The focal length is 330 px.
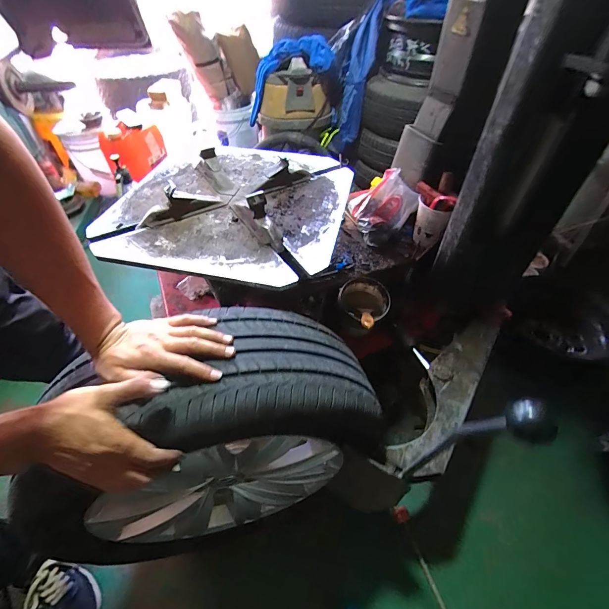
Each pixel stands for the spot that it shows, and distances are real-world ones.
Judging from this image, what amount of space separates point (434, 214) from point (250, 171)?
492mm

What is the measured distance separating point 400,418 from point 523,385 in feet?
1.371

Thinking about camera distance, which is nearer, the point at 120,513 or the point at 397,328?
the point at 120,513

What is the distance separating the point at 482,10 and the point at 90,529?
1.178m

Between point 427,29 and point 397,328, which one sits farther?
point 427,29

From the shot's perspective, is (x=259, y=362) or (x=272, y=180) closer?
(x=259, y=362)

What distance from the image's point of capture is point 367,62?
1347mm

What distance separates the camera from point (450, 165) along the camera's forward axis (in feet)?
3.085

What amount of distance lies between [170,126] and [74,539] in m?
2.078

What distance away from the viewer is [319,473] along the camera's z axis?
2.245 feet

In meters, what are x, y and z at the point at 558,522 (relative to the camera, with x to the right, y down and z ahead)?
(0.623, 0.536, 0.809)

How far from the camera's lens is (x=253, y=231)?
68.6 cm

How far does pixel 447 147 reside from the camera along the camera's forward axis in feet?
2.936

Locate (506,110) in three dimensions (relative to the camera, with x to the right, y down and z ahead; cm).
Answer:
(34.2, -32.9, 55.8)

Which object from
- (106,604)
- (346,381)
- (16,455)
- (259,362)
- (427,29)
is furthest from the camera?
(427,29)

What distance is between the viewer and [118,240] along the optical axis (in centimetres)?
67.2

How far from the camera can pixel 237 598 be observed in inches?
29.80

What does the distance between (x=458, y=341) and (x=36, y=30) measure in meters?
2.401

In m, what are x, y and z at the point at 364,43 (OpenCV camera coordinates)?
(0.241, -1.045, 1.320)

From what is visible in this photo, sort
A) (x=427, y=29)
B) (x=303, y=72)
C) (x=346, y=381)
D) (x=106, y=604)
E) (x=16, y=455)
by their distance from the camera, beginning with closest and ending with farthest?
(x=16, y=455) < (x=346, y=381) < (x=106, y=604) < (x=427, y=29) < (x=303, y=72)

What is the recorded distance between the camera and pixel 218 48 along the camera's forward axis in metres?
1.696

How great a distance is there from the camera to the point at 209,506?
30.88 inches

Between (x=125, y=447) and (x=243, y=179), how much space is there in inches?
26.94
